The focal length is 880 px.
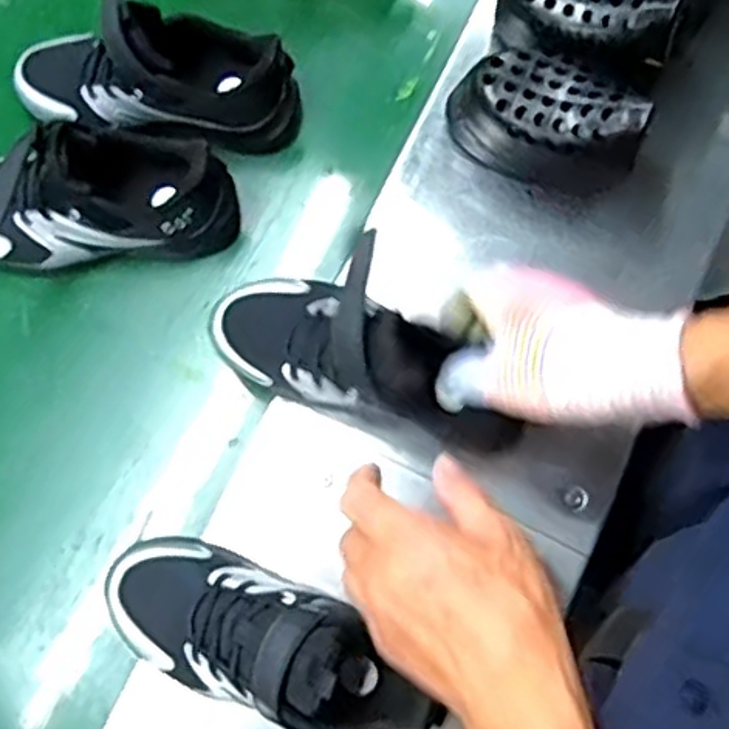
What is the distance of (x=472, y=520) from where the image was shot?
1.444ft

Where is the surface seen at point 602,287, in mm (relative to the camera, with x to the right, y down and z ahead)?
(176, -57, 649)

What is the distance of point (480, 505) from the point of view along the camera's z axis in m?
0.445

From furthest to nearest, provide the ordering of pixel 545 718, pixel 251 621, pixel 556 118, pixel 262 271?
pixel 262 271 → pixel 556 118 → pixel 251 621 → pixel 545 718

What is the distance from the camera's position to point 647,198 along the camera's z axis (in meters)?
0.653

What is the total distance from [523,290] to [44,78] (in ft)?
1.323

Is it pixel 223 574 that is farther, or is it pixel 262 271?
pixel 262 271

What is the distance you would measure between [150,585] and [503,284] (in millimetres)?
283

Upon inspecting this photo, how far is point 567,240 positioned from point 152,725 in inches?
17.10

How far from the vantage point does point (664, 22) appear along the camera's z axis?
0.562 metres

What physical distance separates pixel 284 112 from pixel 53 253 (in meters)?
0.200

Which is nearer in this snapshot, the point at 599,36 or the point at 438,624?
the point at 438,624

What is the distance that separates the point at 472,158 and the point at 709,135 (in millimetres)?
189

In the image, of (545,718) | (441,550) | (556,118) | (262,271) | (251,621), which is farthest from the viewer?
(262,271)

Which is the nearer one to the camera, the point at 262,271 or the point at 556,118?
the point at 556,118

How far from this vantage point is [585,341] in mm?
457

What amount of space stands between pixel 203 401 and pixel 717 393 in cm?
37.5

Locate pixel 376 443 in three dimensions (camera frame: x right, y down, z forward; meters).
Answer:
(0.009, 0.056, 0.631)

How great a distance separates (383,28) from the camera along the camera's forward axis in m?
0.708

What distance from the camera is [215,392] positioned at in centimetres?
66.4

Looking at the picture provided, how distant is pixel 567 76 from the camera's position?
57.0 cm

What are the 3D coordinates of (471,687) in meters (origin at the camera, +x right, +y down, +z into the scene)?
(0.047, 0.143, 0.400)

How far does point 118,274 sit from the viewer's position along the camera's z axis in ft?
2.175
